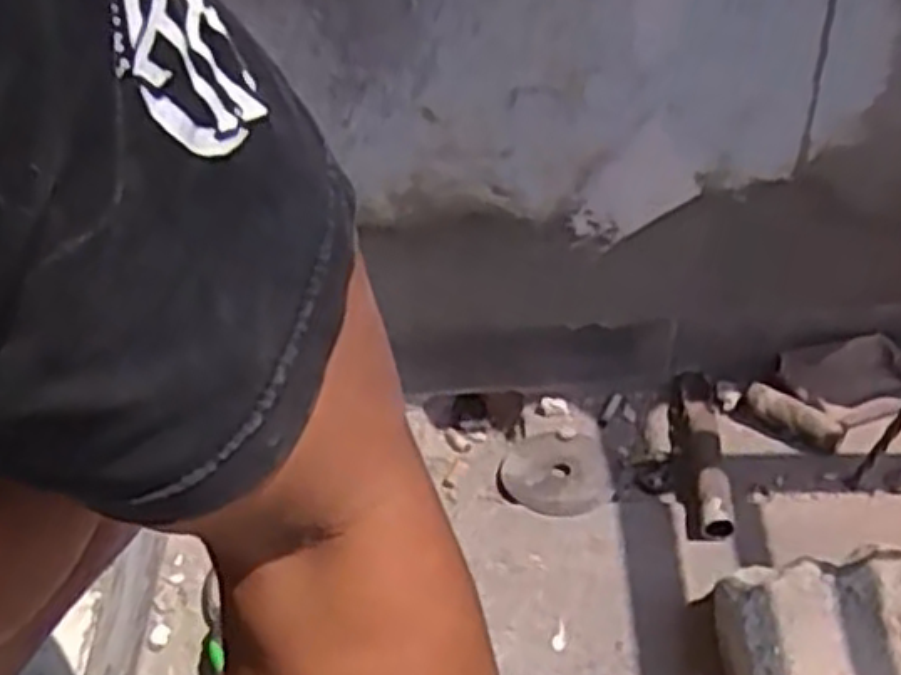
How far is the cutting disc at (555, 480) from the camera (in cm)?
87.0
